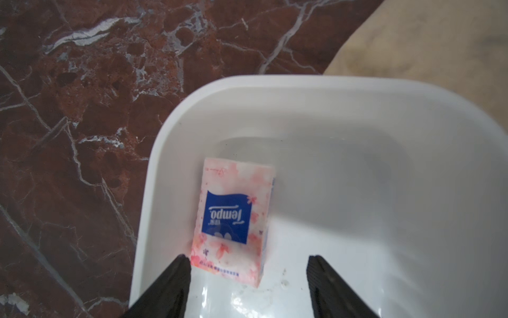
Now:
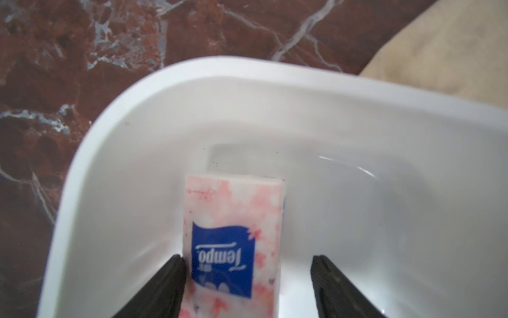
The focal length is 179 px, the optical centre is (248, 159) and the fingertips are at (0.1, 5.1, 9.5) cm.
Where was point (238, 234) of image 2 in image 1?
[240, 199]
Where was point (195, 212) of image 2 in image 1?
[210, 183]
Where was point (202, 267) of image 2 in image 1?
[213, 222]
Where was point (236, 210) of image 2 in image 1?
[240, 183]
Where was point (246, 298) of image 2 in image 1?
[242, 243]
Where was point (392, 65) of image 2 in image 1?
[351, 58]
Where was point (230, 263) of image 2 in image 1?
[233, 219]
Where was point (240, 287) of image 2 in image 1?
[239, 236]
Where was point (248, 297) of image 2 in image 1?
[244, 243]
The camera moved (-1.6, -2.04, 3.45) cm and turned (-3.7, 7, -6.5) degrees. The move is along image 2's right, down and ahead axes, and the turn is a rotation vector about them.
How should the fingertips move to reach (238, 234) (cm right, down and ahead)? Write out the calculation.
In image 1: (240, 199)
Lens distortion: small
Corrected for the turn = (240, 199) rotated by (3.7, -7, 6.5) degrees = (214, 185)
Disparity in y = 185 − 234 = -49 px
Pixels from centre = 185 − 159 = 26 px
Depth = (focal length × move down − pixels from centre × move ahead) ÷ disparity = (179 × (-2.04) − 26 × 3.45) ÷ (-49) = (-365.16 − 89.7) ÷ (-49) = -454.86 ÷ (-49) = 9.3 cm
Right of the camera ≈ -0.5 cm
Down from the camera ≈ 3.6 cm
From the fingertips = (right, down, depth) − fingertips = (-0.5, 3.6, 9.3) − (0.1, 5.1, 9.5) = (-0.6, -1.5, -0.2) cm
Between the fingers? maybe
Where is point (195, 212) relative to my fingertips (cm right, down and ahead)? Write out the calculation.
In image 1: (210, 183)
Lens distortion: small
Corrected for the turn = (210, 183) rotated by (3.7, -7, 6.5) degrees = (185, 166)
Disparity in y = 166 − 212 = -46 px
Pixels from centre = 166 − 159 = 7 px
Depth = (focal length × move down − pixels from centre × move ahead) ÷ disparity = (179 × (-2.04) − 7 × 3.45) ÷ (-46) = (-365.16 − 24.15) ÷ (-46) = -389.31 ÷ (-46) = 8.5 cm
Right of the camera ≈ -2.5 cm
Down from the camera ≈ 2.3 cm
From the fingertips = (right, down, depth) − fingertips = (-2.5, 2.3, 8.5) − (0.1, 5.1, 9.5) = (-2.6, -2.8, -1.0) cm
Between the fingers? no
